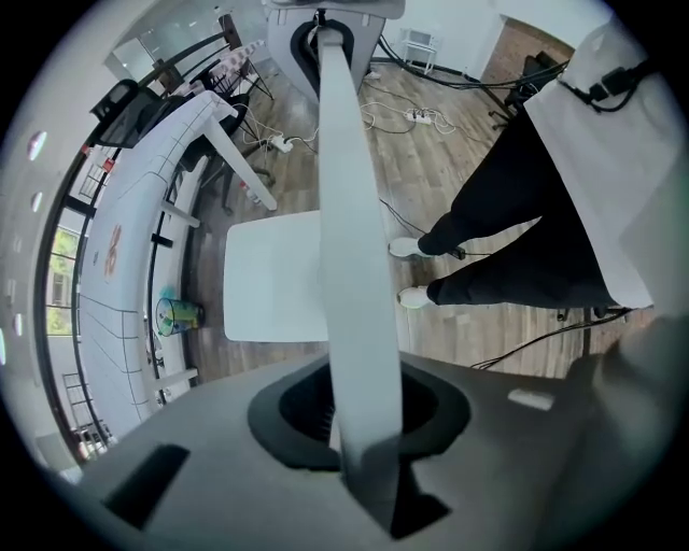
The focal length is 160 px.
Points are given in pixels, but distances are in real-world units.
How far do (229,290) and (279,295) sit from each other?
0.191 m

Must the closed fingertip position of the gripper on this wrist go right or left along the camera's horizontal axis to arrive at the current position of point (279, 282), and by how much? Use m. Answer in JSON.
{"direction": "left", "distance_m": 0.214}

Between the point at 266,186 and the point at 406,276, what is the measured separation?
1.130m

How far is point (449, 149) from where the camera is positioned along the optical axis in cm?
103.5

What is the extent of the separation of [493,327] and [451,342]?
32.9 centimetres

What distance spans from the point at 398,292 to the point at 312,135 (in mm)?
1400

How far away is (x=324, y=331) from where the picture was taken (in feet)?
1.426

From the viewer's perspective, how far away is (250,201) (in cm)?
100.8

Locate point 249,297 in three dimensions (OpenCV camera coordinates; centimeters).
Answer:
(-31.2, 7.5, 46.2)

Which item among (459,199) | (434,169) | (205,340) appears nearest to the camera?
(459,199)

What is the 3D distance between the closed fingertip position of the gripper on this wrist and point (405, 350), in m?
0.849

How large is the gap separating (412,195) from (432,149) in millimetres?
558

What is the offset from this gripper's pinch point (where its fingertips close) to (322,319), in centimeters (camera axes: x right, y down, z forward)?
(-8.1, 7.3, 33.0)

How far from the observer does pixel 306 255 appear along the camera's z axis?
1.536ft

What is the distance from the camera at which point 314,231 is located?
1.568 ft

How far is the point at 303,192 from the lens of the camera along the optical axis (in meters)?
1.001

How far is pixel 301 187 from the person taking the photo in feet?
3.305

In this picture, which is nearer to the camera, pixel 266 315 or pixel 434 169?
pixel 266 315

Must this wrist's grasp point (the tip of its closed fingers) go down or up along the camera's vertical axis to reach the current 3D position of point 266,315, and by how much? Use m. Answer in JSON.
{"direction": "down", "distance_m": 0.074}

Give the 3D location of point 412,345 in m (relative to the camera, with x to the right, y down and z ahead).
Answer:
(0.353, 0.399, 0.819)

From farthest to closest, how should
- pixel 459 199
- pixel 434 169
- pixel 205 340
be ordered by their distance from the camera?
pixel 434 169, pixel 205 340, pixel 459 199

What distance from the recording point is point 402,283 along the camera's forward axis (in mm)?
878

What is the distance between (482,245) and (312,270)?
1.085 m

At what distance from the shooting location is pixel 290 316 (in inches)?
17.59

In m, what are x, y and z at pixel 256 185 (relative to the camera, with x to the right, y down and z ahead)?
(-0.497, -0.478, 0.750)

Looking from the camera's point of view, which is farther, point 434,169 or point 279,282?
point 434,169

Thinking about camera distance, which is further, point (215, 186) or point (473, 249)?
point (215, 186)
